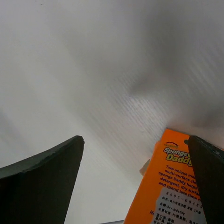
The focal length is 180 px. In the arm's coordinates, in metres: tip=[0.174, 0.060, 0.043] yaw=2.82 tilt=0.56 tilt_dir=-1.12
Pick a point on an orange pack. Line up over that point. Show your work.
Orange pack: at (177, 187)
Spot straight below the gripper: (149, 120)
Offset right in the image ≈ 0.041 m
Offset up in the image ≈ -0.019 m
Image right, in the arm's axes = (cos(yaw), sin(yaw)) = (cos(2.82), sin(2.82)) = (-0.949, 0.316)
Image up, in the arm's axes = (-sin(yaw), cos(yaw)) = (-0.316, -0.949)
Move = offset right × image right + offset up × image up = 0.041 × (-0.949, 0.316) + (-0.019) × (-0.316, -0.949) = (-0.033, 0.031) m
New position = tip + move = (0.174, 0.060) + (-0.033, 0.031) = (0.141, 0.091) m
Distance to move = √((-0.033)² + 0.031²) = 0.045 m
Lined up to begin with (within 0.02 m)? 0.045 ≥ 0.02, so no
